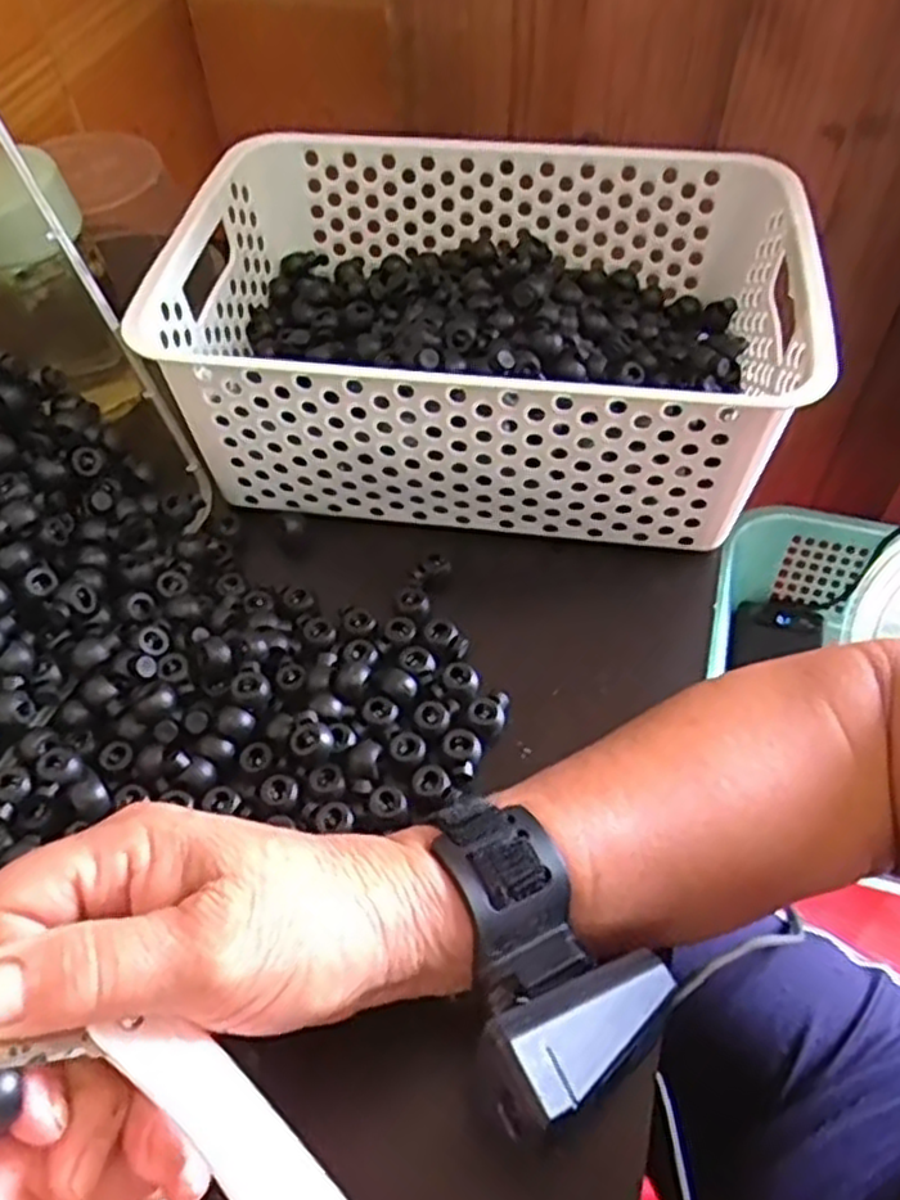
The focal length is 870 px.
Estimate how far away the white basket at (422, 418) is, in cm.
45.7
